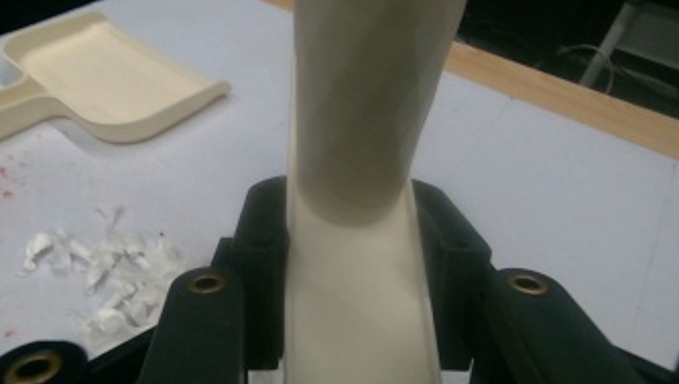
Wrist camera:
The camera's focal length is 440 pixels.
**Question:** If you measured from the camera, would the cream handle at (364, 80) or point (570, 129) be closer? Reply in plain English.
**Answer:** The cream handle at (364, 80) is closer.

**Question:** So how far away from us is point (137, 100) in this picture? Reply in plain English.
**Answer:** It's roughly 31.9 cm from the lens.

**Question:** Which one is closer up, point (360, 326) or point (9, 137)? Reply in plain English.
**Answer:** The nearer one is point (360, 326).

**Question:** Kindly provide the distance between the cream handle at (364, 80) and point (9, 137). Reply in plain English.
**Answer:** Straight line: 31.0 cm.

